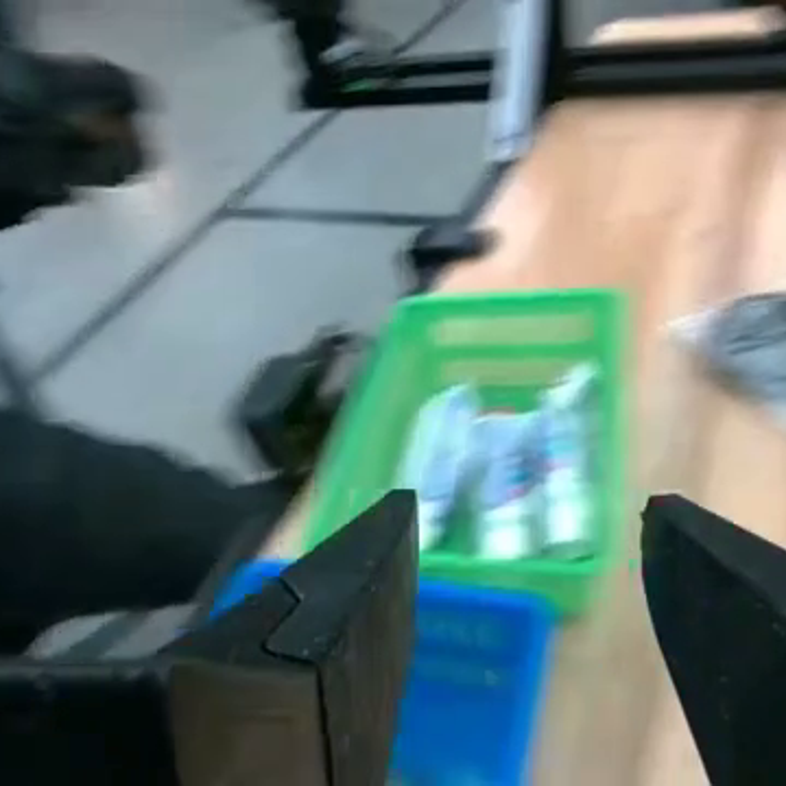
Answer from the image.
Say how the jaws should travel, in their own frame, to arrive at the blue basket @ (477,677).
0.4 cm to the left, 12.5 cm down, 10.2 cm forward.
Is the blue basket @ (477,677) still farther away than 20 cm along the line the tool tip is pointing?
No.
